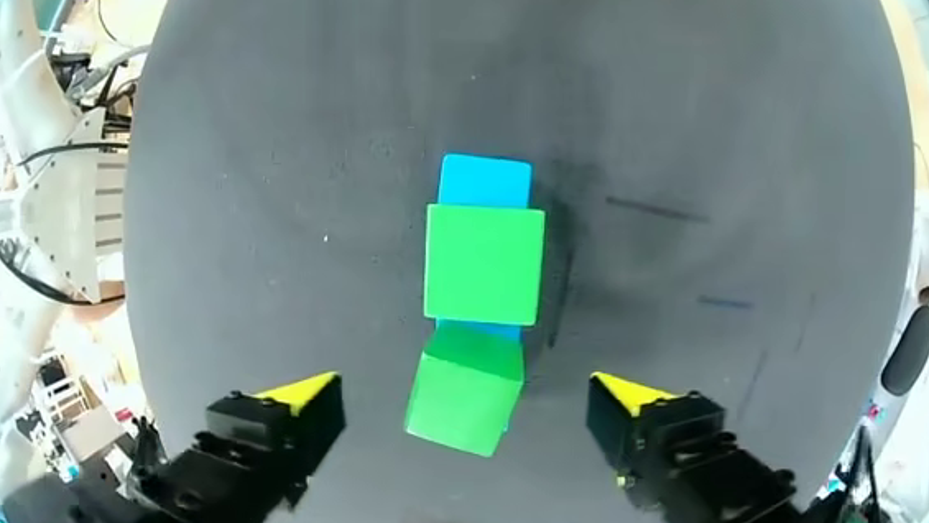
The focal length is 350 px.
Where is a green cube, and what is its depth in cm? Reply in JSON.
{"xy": [484, 250], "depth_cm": 8.6}
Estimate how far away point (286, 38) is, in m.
0.14
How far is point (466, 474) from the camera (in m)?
0.17
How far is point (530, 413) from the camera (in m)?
0.15
